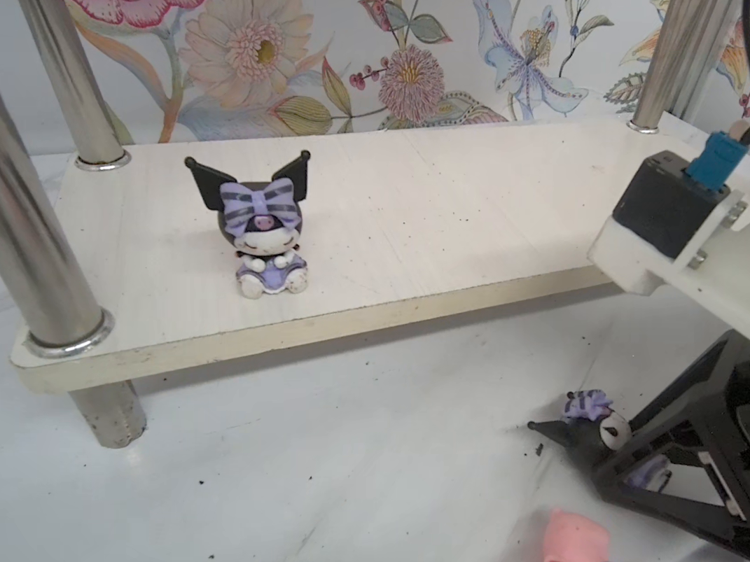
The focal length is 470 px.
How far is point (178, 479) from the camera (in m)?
0.229
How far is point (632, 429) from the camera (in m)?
0.246
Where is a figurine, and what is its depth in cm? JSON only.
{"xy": [255, 208], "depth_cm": 20.1}
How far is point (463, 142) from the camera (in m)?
0.394
